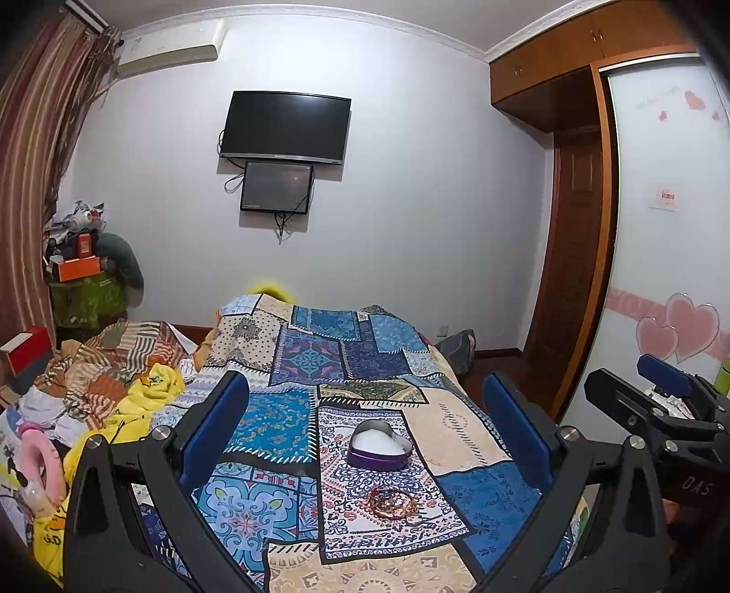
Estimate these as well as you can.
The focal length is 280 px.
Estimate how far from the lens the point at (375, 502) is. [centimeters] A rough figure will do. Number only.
29
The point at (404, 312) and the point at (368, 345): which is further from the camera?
point at (404, 312)
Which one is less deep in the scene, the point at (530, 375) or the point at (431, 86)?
point at (431, 86)
